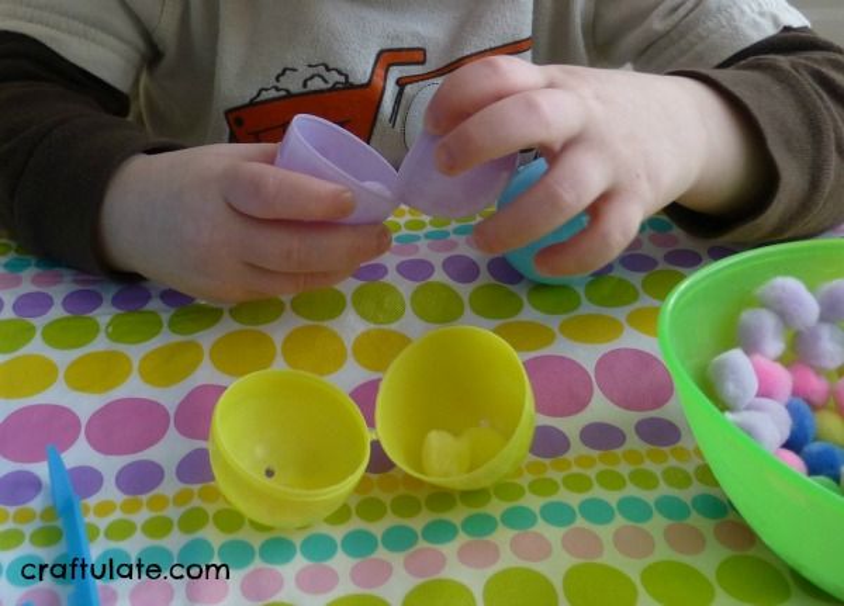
open gripper how much for the pompom at <733, 378> (inches)? Reply in plain English. It measures about 0.6 inches.
